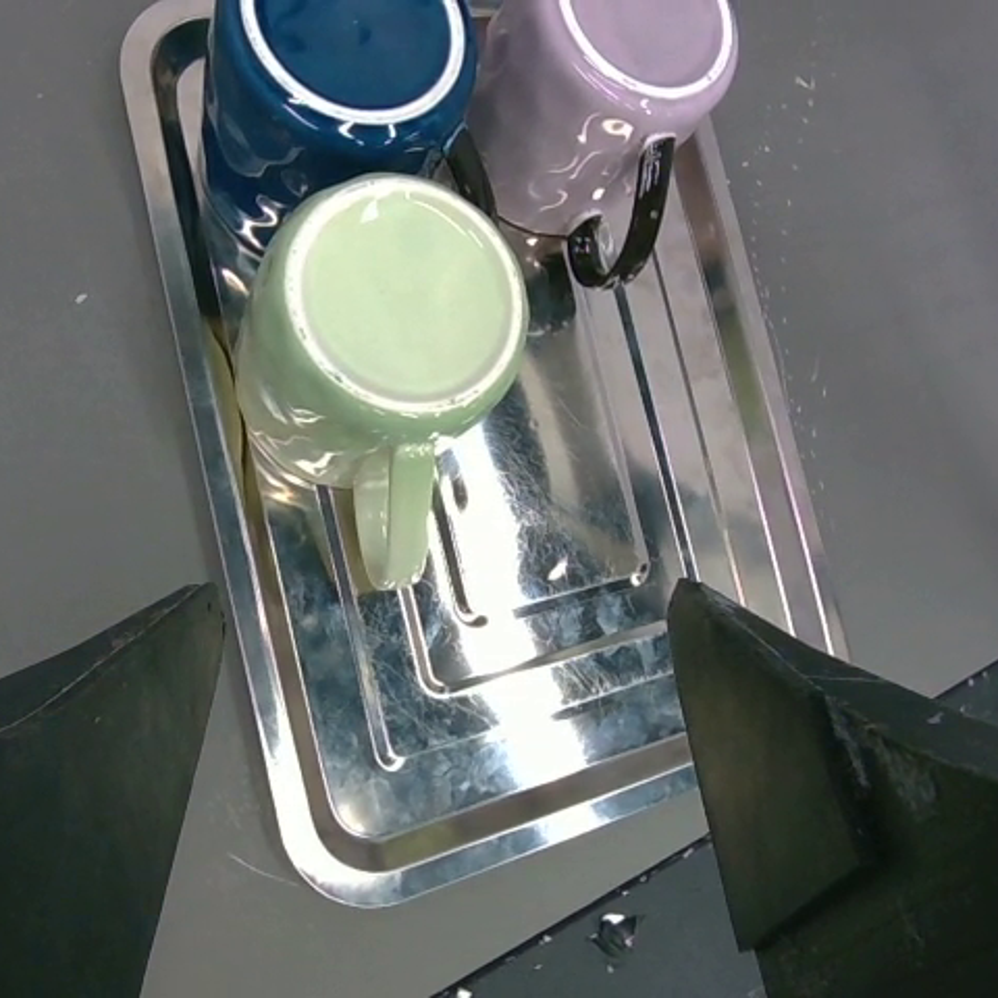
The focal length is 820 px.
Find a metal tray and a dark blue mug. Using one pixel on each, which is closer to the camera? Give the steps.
Metal tray: at (456, 722), depth ≈ 31.4 cm
Dark blue mug: at (327, 92), depth ≈ 23.9 cm
Compare the depths: 23.9 < 31.4
Closer to the camera: dark blue mug
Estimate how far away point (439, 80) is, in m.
0.25
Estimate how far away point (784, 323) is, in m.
0.39
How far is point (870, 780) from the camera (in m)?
0.08
